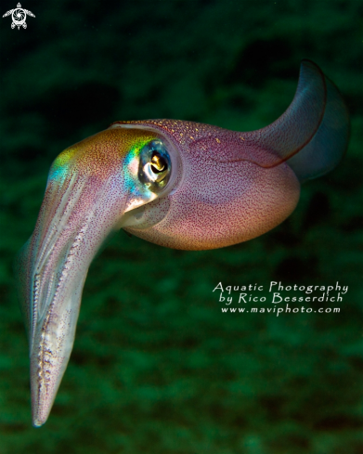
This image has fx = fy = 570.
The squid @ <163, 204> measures 6.7 centimeters across.
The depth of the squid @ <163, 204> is 26.0 centimeters.
